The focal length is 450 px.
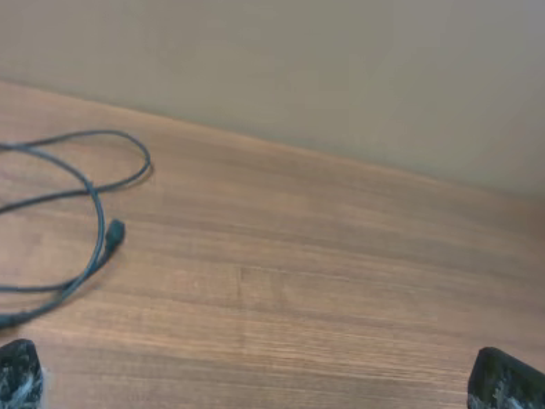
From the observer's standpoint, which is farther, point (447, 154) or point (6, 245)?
point (447, 154)

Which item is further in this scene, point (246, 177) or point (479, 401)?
point (246, 177)

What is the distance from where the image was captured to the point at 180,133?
57.1 cm

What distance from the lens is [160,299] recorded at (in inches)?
13.03

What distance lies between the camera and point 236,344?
1.037 ft

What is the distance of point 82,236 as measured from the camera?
14.24 inches

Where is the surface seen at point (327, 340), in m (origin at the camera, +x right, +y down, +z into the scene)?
(0.043, 0.105, 0.346)

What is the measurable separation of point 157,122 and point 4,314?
1.146 feet

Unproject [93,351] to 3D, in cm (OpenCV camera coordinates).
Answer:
(-11.3, 9.3, 27.8)

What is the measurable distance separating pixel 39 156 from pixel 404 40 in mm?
465

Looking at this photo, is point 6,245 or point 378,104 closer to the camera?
point 6,245

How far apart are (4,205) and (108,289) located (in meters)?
0.127

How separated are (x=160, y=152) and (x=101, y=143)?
66mm

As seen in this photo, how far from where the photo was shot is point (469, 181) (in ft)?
2.371

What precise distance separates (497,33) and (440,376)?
0.468 meters

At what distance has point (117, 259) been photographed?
353 millimetres

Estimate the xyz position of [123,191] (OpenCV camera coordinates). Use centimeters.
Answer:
(-14.5, -1.3, 43.1)

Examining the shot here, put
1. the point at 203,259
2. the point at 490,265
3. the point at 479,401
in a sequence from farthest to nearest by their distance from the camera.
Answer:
the point at 490,265
the point at 203,259
the point at 479,401

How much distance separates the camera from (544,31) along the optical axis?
602 mm

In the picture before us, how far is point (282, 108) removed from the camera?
625mm

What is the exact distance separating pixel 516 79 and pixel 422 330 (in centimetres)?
43.3

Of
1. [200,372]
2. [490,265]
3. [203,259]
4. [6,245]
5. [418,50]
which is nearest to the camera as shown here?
[200,372]

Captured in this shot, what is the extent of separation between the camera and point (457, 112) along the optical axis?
0.654 m
